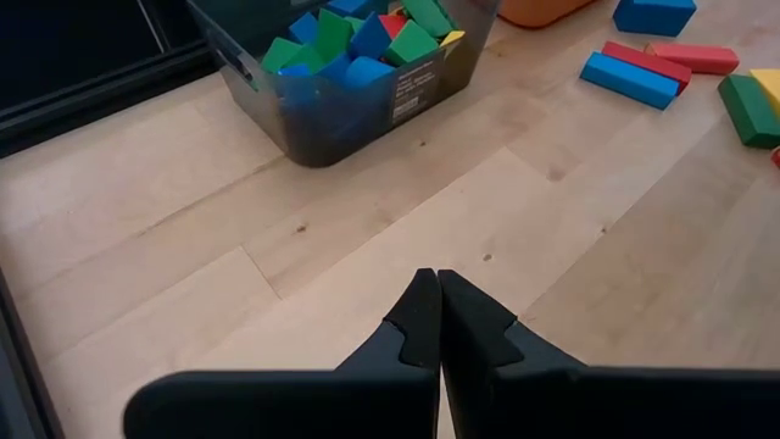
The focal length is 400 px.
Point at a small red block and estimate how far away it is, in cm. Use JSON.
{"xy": [394, 22], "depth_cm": 32.8}
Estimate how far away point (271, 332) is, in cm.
21.6
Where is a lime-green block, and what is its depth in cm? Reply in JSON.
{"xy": [412, 44], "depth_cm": 30.1}
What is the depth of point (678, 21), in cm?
38.5
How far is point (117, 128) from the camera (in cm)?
29.2
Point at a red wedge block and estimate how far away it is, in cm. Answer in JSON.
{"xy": [635, 56], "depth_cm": 35.1}
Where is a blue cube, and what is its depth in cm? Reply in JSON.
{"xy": [656, 17], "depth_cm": 38.6}
